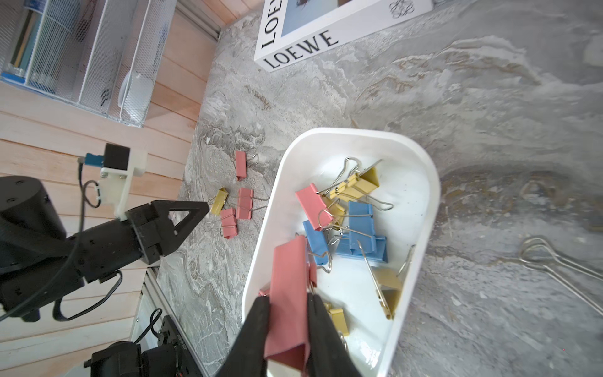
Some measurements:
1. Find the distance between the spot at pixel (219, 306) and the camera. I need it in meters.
About 0.393 m
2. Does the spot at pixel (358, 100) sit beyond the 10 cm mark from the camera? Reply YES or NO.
YES
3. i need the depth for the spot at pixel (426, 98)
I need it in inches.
About 8.8 in
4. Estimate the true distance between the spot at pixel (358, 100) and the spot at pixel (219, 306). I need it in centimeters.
About 40.1 cm
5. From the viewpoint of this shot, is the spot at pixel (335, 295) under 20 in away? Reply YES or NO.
YES
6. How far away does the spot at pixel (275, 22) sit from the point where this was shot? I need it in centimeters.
About 36.4 cm
